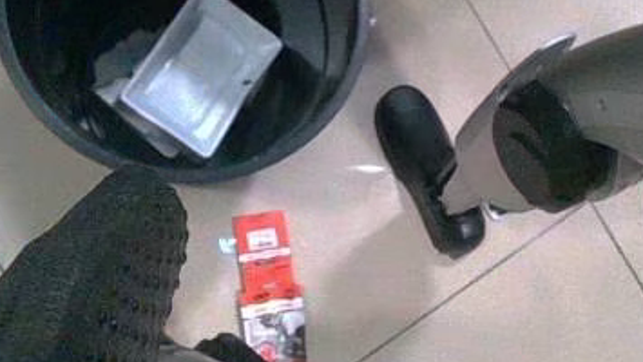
Query: length the white tray please
In inches, please. Round it. Answer in a sentence.
Result: I make the white tray about 5 in.
Query: Guess how far the white tray is from the lens. In inches, please. Round it. Tell me briefly.
Result: Roughly 27 in from the viewpoint.
Query: How wide do my fingers need to spread to hold the white tray? In inches, please. Round it. Answer in a sentence.
Result: It's about 4 in across.
